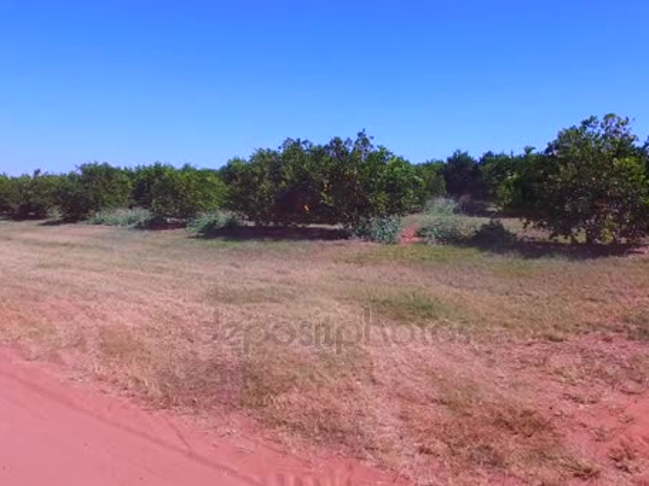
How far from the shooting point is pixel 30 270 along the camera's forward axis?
12506 mm

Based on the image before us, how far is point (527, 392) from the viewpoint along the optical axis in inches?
221

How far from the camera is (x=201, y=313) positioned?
8.51m

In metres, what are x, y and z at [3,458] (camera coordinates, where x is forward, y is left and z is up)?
(4.37, 2.25, -1.51)

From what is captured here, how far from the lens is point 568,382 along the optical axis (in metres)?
5.87

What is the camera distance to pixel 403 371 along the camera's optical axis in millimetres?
6161

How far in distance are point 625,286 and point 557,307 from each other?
187 cm

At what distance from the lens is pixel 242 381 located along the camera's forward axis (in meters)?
5.87

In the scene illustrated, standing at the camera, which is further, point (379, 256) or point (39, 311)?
point (379, 256)

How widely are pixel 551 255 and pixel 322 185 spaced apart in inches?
283

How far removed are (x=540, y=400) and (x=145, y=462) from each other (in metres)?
3.35

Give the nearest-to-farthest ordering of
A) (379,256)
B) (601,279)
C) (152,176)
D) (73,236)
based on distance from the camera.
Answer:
(601,279)
(379,256)
(73,236)
(152,176)

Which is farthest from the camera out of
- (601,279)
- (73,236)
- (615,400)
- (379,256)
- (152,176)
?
(152,176)

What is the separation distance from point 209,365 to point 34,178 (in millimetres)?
27506

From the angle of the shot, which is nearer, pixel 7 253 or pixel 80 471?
pixel 80 471

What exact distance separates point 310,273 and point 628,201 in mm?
7122

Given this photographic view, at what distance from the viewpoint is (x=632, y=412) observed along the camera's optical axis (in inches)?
203

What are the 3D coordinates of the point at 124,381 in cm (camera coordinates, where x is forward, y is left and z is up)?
(591, 190, -132)

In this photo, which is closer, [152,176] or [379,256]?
[379,256]

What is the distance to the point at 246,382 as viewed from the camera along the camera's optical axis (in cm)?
583

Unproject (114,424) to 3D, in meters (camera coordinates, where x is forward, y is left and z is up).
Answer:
(5.00, 1.69, -1.46)

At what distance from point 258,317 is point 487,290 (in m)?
3.82

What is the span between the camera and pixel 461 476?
13.6 ft
